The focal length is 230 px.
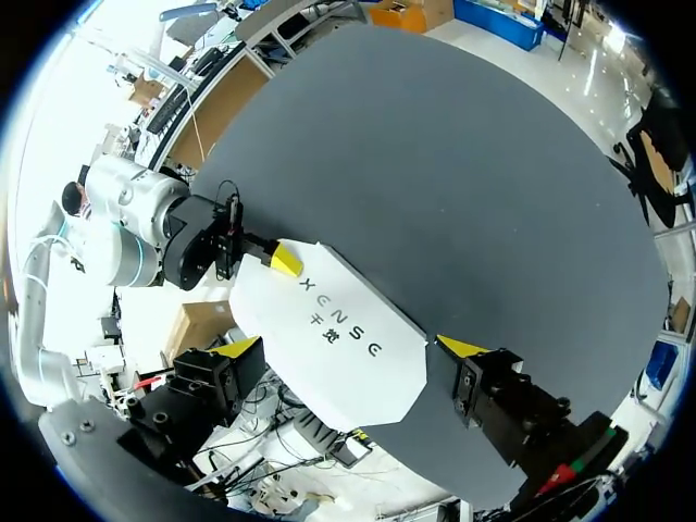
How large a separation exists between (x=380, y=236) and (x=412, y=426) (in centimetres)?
30.6

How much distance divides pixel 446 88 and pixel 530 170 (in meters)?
0.210

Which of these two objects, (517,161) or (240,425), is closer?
(517,161)

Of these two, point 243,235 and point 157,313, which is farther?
point 157,313

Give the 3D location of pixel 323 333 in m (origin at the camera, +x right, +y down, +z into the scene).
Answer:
(-0.028, 0.072, 0.223)

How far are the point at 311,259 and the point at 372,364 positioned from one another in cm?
14.7

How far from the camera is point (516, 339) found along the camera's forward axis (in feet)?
0.822

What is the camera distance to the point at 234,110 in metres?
1.070

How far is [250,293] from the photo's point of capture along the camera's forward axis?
0.731ft

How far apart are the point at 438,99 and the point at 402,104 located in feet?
0.221

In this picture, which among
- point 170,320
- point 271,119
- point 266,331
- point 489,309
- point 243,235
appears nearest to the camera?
point 266,331

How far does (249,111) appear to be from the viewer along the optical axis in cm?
45.7

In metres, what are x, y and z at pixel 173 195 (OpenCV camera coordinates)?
(-0.220, -0.083, 0.213)

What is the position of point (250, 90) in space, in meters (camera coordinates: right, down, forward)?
(-0.625, -1.067, 1.033)

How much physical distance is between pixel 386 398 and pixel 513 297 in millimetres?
219

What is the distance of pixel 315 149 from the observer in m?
0.377

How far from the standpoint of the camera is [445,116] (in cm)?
30.5

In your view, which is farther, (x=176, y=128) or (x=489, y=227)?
(x=176, y=128)

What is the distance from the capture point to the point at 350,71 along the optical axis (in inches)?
14.69

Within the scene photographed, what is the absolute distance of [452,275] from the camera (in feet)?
0.954

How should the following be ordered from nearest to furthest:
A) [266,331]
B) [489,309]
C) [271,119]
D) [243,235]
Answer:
[266,331], [243,235], [489,309], [271,119]

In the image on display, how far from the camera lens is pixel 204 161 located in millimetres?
495

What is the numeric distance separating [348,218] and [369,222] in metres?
0.034
